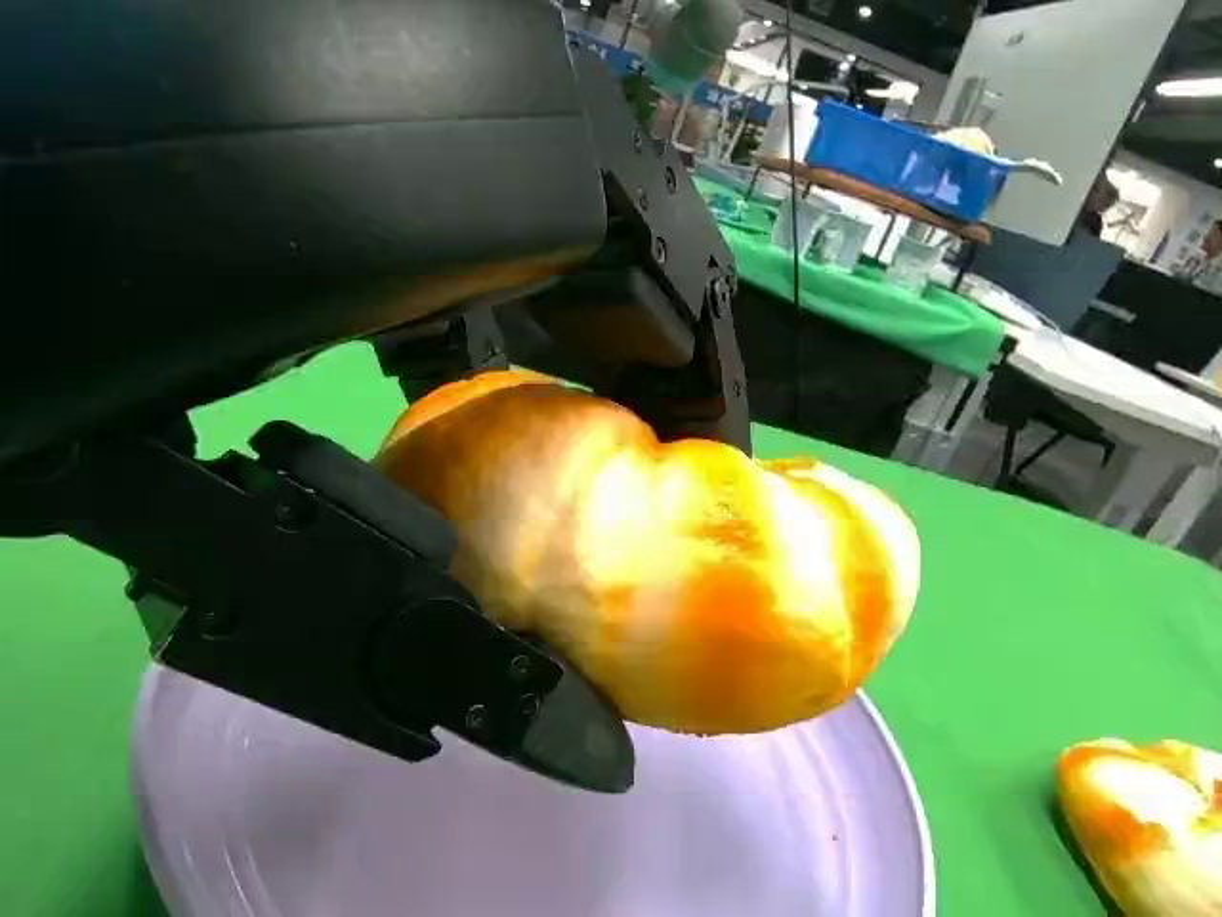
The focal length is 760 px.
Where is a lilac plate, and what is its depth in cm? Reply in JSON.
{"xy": [273, 816], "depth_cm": 16.3}
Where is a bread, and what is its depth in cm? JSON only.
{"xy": [613, 539], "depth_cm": 11.1}
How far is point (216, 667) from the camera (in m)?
0.08
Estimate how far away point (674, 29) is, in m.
1.39
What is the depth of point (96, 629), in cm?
20.1
